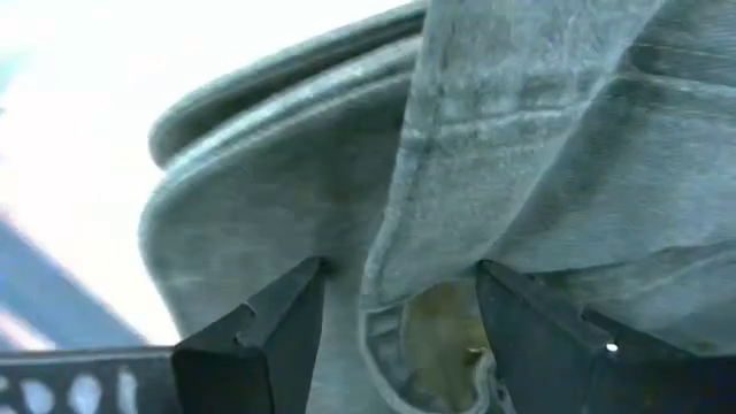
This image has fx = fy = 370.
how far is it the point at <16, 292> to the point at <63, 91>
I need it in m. It's about 0.100 m.
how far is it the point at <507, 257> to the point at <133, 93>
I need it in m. It's about 0.181 m.
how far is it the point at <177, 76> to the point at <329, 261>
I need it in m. It's about 0.128 m.
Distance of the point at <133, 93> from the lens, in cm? Roughly 17.6 cm from the viewpoint.
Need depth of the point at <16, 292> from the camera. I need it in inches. Estimated at 7.1 in.
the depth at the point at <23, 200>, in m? That's 0.183 m.
